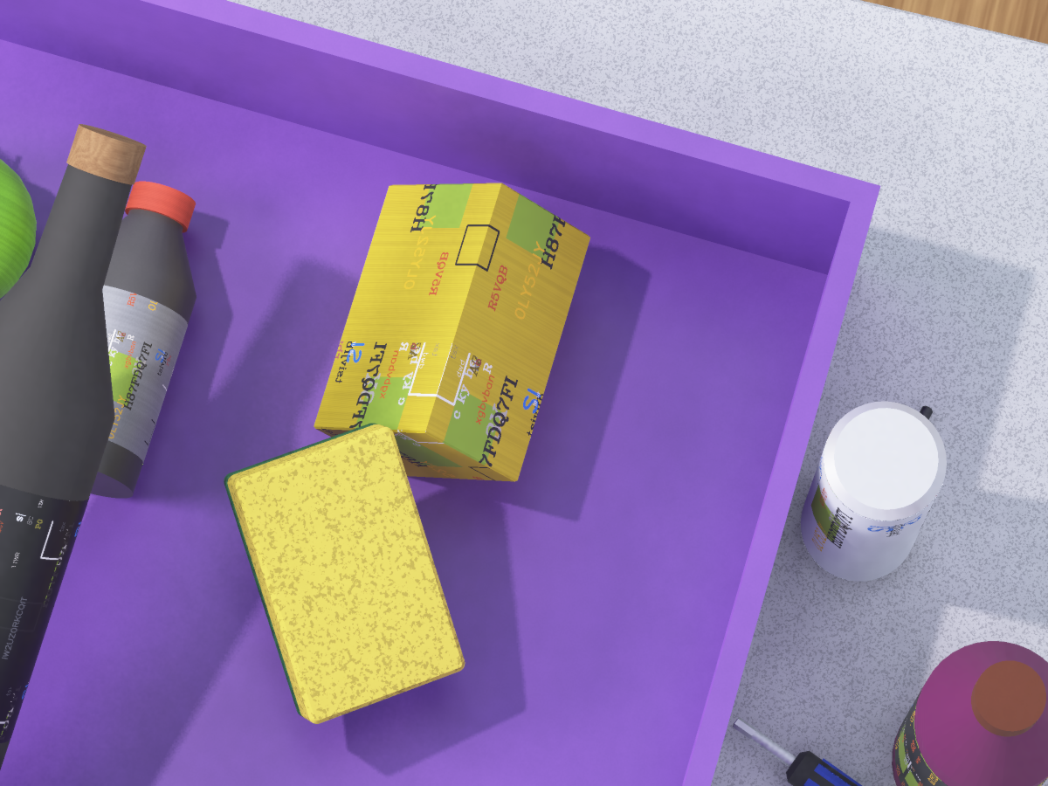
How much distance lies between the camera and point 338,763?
1990mm

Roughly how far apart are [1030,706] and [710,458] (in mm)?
249

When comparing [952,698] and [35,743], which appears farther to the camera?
[35,743]

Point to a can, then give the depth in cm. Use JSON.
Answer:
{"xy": [872, 491], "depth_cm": 189.1}

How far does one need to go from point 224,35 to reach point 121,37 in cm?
6.9

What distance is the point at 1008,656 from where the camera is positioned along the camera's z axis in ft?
6.17

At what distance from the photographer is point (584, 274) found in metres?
2.05

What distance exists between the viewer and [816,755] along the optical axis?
6.514ft

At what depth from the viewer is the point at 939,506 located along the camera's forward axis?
2028mm

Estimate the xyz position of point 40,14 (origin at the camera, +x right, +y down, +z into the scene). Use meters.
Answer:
(-0.221, -0.173, 2.018)

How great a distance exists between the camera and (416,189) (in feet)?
6.56

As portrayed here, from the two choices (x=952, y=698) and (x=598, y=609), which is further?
(x=598, y=609)

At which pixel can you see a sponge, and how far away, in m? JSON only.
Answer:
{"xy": [344, 572], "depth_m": 1.928}

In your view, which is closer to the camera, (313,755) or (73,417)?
(73,417)

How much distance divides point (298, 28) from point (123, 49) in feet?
0.38

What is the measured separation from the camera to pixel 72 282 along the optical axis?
185.8 cm

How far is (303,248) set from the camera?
2050mm

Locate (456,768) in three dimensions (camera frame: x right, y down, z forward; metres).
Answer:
(-0.031, 0.170, 1.990)

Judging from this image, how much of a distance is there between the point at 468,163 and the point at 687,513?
19.2cm
